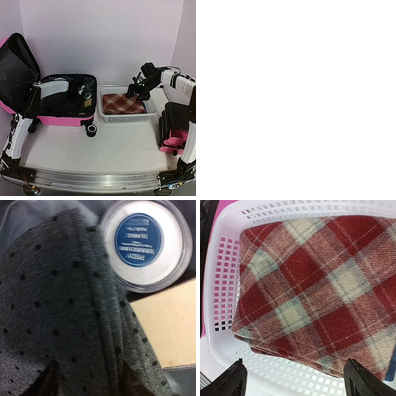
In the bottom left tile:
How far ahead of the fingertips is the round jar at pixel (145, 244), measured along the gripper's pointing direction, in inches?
0.8 inches

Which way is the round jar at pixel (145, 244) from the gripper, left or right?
right

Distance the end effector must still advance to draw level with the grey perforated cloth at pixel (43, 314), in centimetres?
1.1 centimetres

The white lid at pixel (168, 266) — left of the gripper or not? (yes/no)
no

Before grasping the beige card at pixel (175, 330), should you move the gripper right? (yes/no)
yes

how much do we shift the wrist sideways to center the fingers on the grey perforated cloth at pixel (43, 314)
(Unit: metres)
left 0.028 metres

